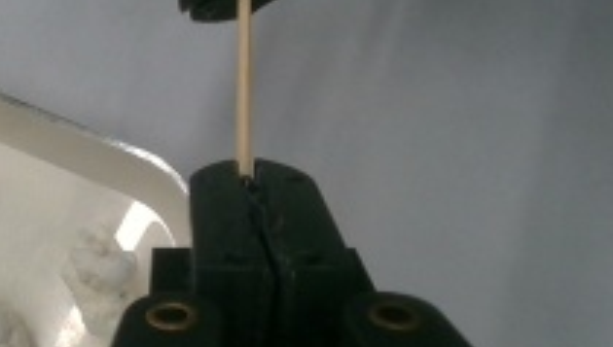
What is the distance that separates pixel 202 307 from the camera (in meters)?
0.072

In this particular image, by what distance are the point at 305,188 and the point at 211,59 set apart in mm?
107

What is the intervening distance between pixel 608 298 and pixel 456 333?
131 millimetres

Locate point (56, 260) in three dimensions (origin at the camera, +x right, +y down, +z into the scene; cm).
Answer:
(-6.8, 2.4, 16.4)

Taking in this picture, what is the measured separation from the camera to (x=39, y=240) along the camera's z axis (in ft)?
0.542

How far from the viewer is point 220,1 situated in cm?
14.3

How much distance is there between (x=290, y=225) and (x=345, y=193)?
0.099m

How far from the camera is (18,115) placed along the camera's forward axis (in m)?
0.163

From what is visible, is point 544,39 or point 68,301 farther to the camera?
point 544,39

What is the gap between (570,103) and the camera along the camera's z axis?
206 mm

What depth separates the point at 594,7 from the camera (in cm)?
22.0

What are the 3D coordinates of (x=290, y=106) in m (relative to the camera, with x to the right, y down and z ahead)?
(-0.006, -0.020, 0.194)

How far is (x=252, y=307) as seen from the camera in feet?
0.260

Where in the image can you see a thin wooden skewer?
(246, 77)

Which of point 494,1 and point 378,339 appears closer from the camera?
point 378,339

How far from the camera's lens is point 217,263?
7.9cm
